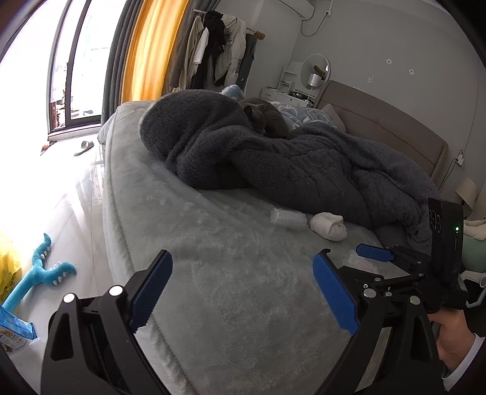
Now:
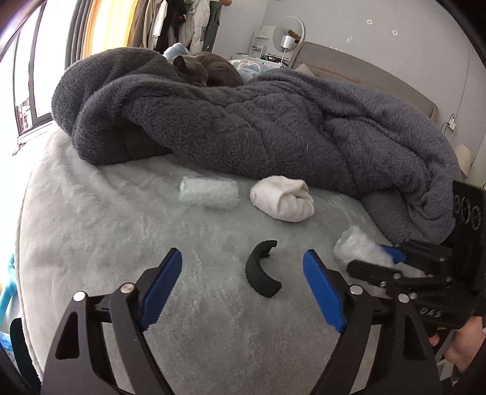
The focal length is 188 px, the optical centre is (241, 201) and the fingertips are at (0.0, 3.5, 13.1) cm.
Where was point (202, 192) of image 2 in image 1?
[288, 219]
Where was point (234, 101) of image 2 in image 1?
[294, 154]
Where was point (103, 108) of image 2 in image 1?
[217, 149]
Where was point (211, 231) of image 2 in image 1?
[292, 243]
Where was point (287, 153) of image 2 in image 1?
[330, 197]
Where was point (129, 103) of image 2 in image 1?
[238, 150]
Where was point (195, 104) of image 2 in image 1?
[277, 158]
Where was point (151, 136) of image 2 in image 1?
[244, 175]
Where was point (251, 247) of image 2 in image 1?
[315, 253]
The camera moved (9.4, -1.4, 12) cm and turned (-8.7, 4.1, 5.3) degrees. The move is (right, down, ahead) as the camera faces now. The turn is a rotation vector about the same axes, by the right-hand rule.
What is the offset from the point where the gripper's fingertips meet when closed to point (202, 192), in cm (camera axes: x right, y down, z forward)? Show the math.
Same point in image 1: (288, 219)
Lens distortion: small
Corrected for the turn = (288, 219) rotated by (8.7, -4.1, -5.3) degrees = (274, 187)
Disparity in x = 274 − 202 = 72 px
Pixels from centre = 274 − 241 = 33 px
Depth = (focal length × move right − pixels from centre × move ahead) ÷ disparity = (188 × 9.4 − 33 × 12) ÷ 72 = (1767.2 − 396) ÷ 72 = 1371.2 ÷ 72 = 19.0 cm
Right of the camera ≈ -4.1 cm
Down from the camera ≈ -0.9 cm
Offset = (right, down, depth) − fingertips = (-4.1, -0.9, 19.0) − (0.0, 3.5, 13.1) = (-4.1, -4.4, 5.9) cm
Between the fingers? no
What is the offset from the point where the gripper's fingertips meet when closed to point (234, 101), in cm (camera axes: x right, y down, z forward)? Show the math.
Same point in image 1: (294, 154)
Lens distortion: too large to triangulate
Depth by eye ≈ 28.6 cm
Right of the camera ≈ -1.2 cm
Down from the camera ≈ -17.0 cm
Offset = (right, down, depth) − fingertips = (-1.2, -17.0, 28.6) − (0.0, 3.5, 13.1) = (-1.2, -20.5, 15.5) cm
Between the fingers? no
